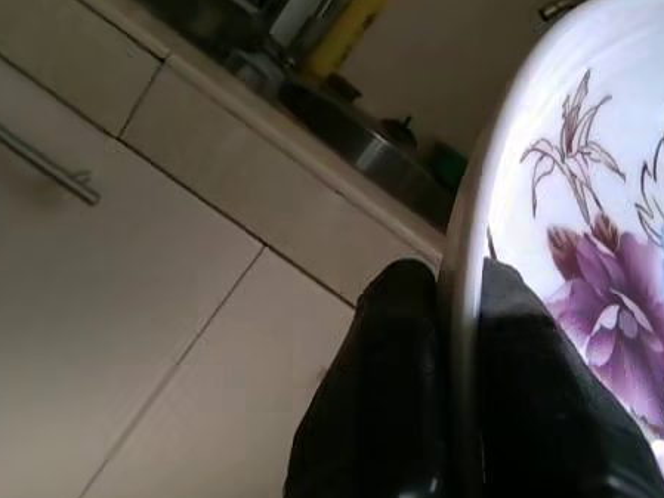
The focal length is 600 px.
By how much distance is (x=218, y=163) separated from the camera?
18.34 inches

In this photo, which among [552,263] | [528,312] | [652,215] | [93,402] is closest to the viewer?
[528,312]

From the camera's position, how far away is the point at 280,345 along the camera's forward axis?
50.6cm

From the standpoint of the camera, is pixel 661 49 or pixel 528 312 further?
pixel 661 49

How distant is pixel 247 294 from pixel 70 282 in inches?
5.79

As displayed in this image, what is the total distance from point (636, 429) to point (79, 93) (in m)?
0.48

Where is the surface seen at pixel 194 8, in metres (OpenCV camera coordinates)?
(-0.196, -0.346, 0.873)

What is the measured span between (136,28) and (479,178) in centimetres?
42.4

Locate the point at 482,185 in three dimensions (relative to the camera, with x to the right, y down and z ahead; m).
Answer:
(0.021, -0.009, 0.081)

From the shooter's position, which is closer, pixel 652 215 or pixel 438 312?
pixel 438 312

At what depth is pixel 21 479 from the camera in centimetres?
58.6

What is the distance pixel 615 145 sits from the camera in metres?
0.14

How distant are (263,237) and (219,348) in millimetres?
106

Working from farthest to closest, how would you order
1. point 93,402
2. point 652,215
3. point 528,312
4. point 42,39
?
point 93,402 → point 42,39 → point 652,215 → point 528,312

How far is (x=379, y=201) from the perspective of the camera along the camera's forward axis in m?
0.48

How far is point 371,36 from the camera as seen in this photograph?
94.7 centimetres

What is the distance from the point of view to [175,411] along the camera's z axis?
53.9 cm

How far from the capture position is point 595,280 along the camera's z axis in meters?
0.12

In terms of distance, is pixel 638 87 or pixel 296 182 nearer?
pixel 638 87

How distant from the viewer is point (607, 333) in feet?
0.40

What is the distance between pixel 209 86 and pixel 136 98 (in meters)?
0.06

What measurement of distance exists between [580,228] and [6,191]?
0.48m

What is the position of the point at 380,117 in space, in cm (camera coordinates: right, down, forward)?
(8.1, -21.8, 98.2)
